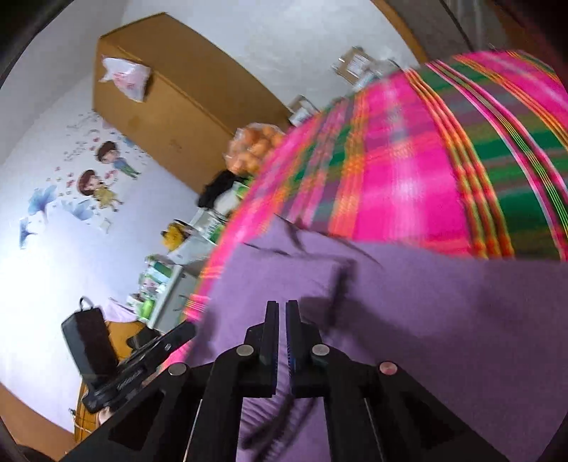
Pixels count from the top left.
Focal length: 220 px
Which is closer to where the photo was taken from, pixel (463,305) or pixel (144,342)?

pixel (463,305)

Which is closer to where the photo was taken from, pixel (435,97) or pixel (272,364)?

pixel (272,364)

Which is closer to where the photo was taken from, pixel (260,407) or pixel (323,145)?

pixel (260,407)

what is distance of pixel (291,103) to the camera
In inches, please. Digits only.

49.9

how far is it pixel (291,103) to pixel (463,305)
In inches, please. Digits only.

62.1

